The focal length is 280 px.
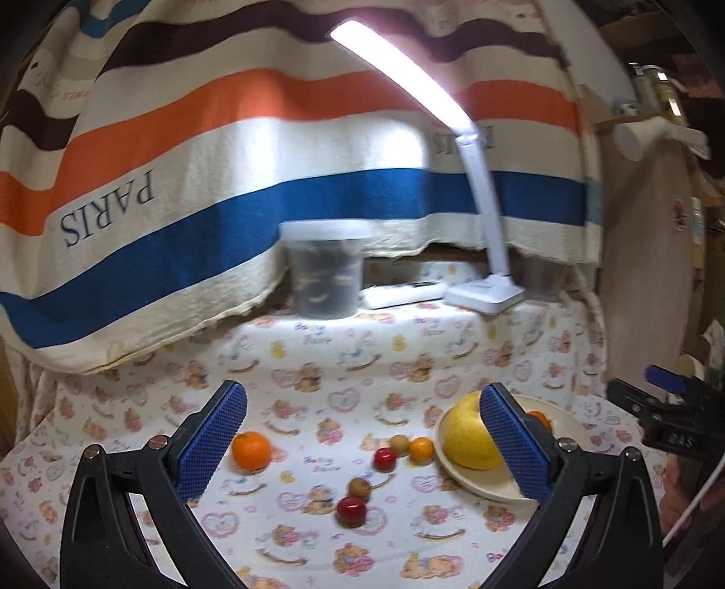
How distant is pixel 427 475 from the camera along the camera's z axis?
0.796 ft

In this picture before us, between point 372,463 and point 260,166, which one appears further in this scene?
point 372,463

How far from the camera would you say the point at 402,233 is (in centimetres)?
32.9

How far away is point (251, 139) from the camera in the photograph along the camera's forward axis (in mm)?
222

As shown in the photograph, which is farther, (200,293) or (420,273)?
(420,273)

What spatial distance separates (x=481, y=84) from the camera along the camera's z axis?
0.27m

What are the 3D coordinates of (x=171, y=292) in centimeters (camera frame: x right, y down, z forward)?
(-17.8, -1.0, 21.8)

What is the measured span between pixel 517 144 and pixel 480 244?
0.16 meters

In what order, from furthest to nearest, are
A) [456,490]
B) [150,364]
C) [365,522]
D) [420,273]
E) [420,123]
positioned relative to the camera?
1. [420,273]
2. [420,123]
3. [150,364]
4. [456,490]
5. [365,522]

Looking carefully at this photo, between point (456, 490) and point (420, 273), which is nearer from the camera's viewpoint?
point (456, 490)

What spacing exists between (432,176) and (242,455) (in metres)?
0.43

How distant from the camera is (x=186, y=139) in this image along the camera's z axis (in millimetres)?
195

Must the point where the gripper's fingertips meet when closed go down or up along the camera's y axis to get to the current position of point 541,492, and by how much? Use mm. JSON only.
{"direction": "down", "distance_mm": 18}

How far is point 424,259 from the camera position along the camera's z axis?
1.399 feet

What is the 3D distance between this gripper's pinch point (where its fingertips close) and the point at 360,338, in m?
0.17

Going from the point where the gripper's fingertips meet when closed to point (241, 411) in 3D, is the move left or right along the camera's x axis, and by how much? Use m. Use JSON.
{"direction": "left", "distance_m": 0.048}

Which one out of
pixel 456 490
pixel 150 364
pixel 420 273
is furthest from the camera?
pixel 420 273

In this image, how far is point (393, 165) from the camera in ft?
1.00

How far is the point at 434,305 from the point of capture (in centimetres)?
35.3

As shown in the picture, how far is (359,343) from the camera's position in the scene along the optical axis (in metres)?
0.29

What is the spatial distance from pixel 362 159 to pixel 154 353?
1.117 ft

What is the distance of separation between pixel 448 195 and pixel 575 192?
0.20 meters

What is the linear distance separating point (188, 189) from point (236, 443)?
10.03 inches

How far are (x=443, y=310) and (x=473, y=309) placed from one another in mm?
39

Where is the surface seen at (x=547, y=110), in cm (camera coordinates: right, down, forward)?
(25.3, -26.0, 24.5)

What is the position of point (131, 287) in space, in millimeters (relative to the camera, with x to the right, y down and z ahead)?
(-222, -14, 202)

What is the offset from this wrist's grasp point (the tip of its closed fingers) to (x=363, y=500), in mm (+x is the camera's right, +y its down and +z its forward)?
(3, 137, 66)
